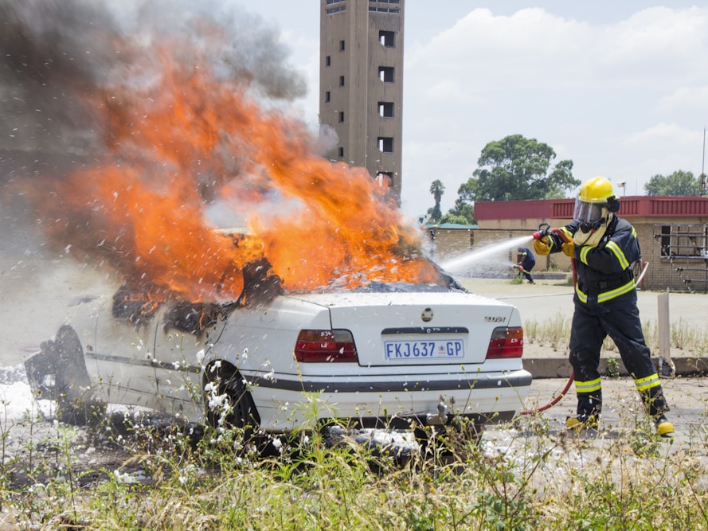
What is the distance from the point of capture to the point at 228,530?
3.25 m

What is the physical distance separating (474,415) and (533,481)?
1.03 meters

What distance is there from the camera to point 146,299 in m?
6.26

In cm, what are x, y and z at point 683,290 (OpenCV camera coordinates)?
(1270, 95, 3169)

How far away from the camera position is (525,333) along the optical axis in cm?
1168

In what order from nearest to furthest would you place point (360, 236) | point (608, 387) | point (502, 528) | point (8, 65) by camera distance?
point (502, 528), point (360, 236), point (8, 65), point (608, 387)

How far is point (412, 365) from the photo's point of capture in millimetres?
5185

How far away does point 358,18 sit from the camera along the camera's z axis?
59.1 feet

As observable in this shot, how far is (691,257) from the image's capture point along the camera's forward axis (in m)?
32.4

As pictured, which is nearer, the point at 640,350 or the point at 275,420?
the point at 275,420

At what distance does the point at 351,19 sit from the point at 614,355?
34.7 ft

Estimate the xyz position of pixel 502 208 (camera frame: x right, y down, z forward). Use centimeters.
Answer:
(1065, -412, 5901)

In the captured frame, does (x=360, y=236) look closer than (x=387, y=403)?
No

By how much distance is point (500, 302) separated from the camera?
563 cm

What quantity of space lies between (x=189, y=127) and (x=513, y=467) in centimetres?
519

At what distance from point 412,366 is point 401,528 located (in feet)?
6.68

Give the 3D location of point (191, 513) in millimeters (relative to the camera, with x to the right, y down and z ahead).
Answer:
(-648, 991, 3256)

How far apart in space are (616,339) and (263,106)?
12.5 feet

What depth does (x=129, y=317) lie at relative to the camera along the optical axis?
20.4 feet

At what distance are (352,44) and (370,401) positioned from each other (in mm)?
15113

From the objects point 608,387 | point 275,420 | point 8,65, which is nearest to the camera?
point 275,420

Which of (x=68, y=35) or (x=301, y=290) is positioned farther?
(x=68, y=35)

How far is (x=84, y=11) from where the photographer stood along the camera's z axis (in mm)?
7673
